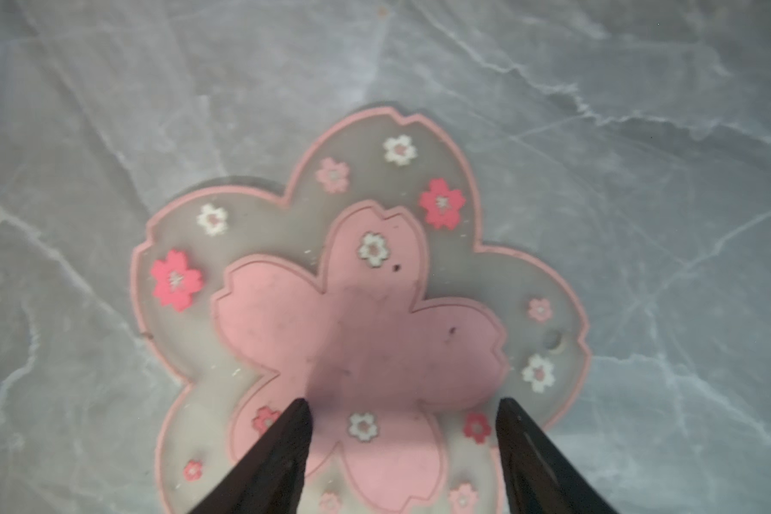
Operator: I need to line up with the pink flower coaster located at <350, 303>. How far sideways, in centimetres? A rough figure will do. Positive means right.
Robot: -2
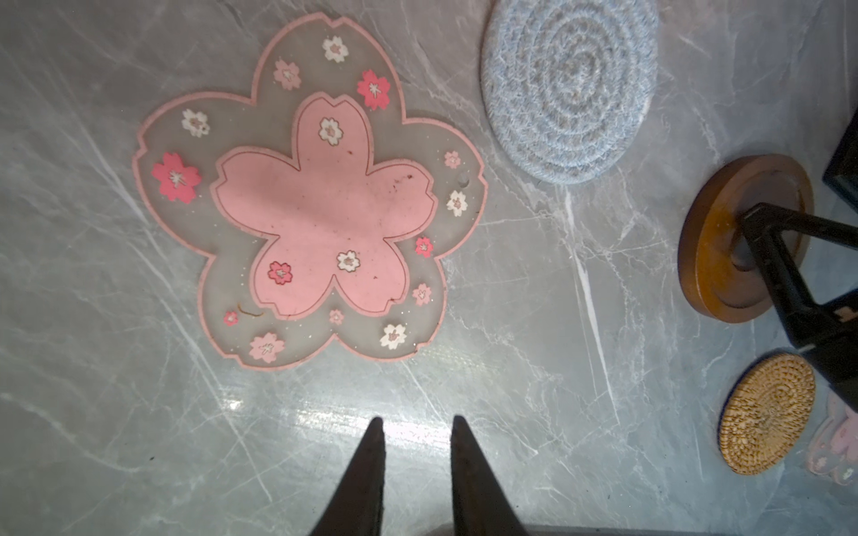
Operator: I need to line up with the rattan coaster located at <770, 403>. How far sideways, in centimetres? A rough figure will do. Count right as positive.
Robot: +30
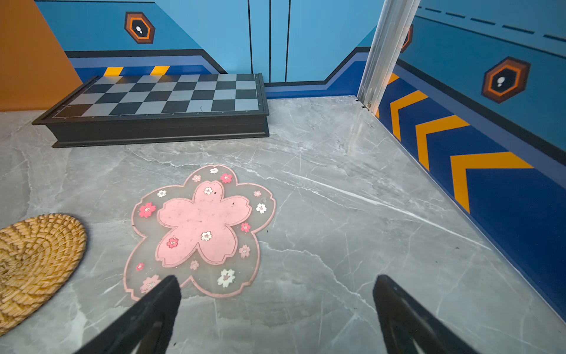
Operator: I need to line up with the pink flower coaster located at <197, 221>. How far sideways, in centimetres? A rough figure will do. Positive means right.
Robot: -9
